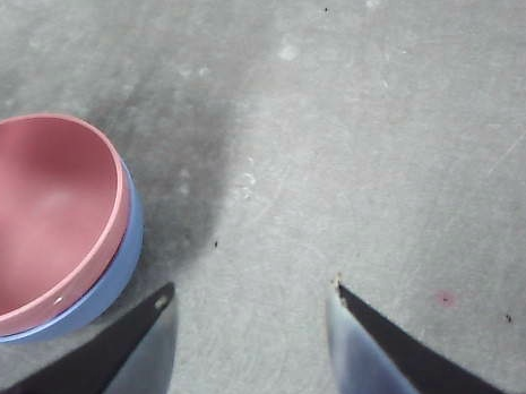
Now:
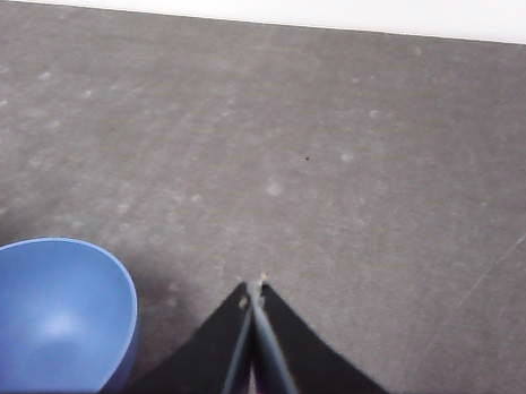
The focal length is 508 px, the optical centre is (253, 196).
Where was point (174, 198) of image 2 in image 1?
[180, 73]
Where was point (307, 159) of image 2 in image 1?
[325, 10]
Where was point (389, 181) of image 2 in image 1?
[420, 30]
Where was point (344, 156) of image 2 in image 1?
[369, 2]
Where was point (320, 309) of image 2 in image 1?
[336, 187]
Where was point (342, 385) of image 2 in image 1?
on the gripper
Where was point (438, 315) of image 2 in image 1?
[464, 186]
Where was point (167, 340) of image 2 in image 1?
[182, 228]
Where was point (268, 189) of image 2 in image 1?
[281, 54]
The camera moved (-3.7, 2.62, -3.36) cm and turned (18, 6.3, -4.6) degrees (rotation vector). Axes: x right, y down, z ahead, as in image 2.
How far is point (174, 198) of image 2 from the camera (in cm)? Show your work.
Match in image 1: (180, 73)
Lens distortion: small
Without the rotation = (180, 73) rotated by (-18, -6.3, 4.6) degrees = (128, 226)
Shift in x = 128 - 174 = -46 px
Pixels from centre = 128 - 253 = -125 px
Depth = (focal length * move right - pixels from centre * move ahead) / shift = (508 * (-3.7) - (-125) * (-3.36)) / (-46) = (-1879.6 - 420) / (-46) = -2299.6 / (-46) = 50.0 cm
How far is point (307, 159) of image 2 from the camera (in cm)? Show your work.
Match in image 1: (325, 10)
Lens distortion: small
Without the rotation = (325, 10) rotated by (-18, -6.3, 4.6) degrees = (273, 182)
Shift in x = 273 - 307 = -34 px
Pixels from centre = 273 - 253 = 20 px
Depth = (focal length * move right - pixels from centre * move ahead) / shift = (508 * (-3.7) - 20 * (-3.36)) / (-34) = (-1879.6 - (-67.2)) / (-34) = -1812.4 / (-34) = 53.3 cm
